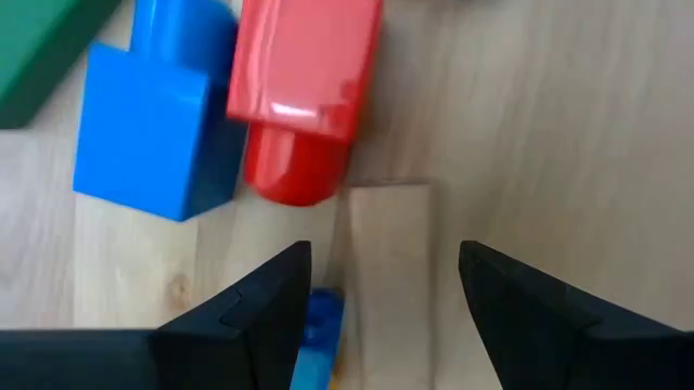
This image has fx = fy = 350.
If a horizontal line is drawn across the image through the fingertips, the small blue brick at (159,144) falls above it.
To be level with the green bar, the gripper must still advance 0.02 m.
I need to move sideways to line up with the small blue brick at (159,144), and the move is 0.06 m left.
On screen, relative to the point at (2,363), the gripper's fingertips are higher.
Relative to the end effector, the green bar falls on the left.
